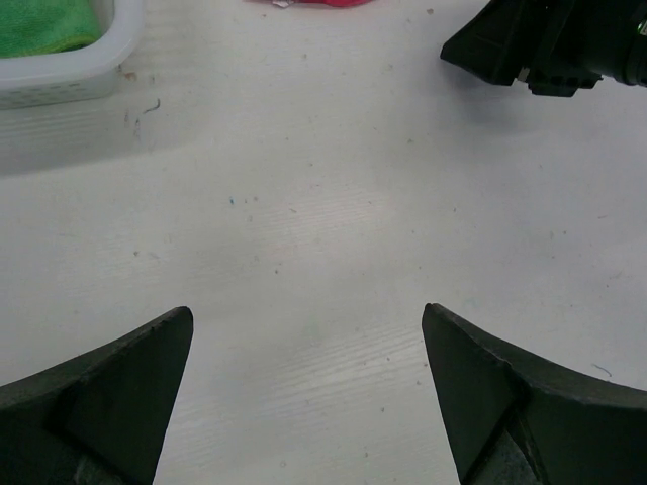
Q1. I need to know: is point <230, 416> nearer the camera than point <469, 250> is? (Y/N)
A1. Y

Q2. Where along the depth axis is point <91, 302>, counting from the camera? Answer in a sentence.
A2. From the look of it, point <91, 302> is 271 mm from the camera.

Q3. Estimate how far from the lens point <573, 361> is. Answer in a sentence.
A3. The picture puts point <573, 361> at a depth of 357 mm.

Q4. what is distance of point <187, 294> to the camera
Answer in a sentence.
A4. The range from the camera to point <187, 294> is 286 mm.

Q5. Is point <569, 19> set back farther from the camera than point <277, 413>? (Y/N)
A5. N

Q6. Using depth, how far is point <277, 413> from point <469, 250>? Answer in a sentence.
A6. Between point <277, 413> and point <469, 250>, the distance is 207 mm.

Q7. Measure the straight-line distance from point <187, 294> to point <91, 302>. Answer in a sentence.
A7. Between point <187, 294> and point <91, 302>, the distance is 64 mm.

